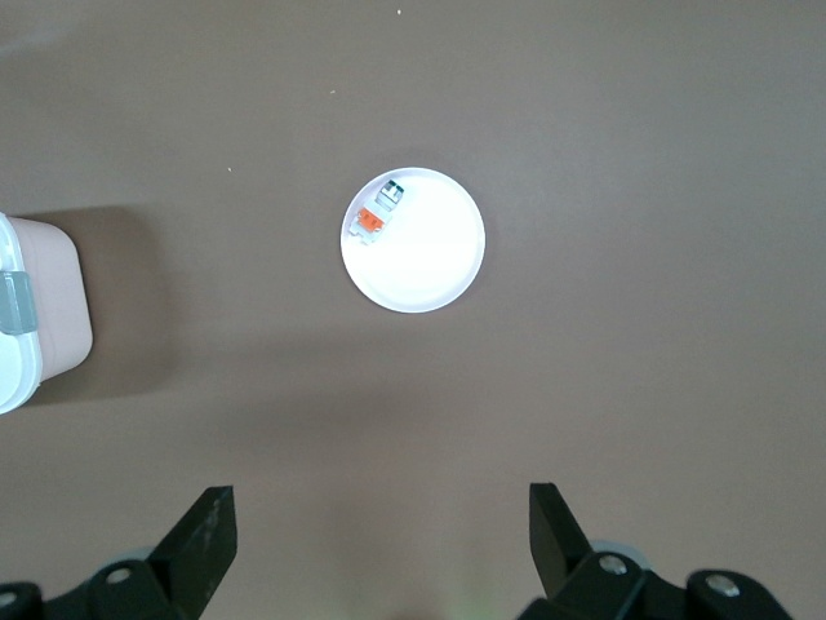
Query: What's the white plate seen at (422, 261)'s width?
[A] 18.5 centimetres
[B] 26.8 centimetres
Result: A
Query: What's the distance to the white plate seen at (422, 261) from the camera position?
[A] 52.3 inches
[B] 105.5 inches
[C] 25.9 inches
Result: C
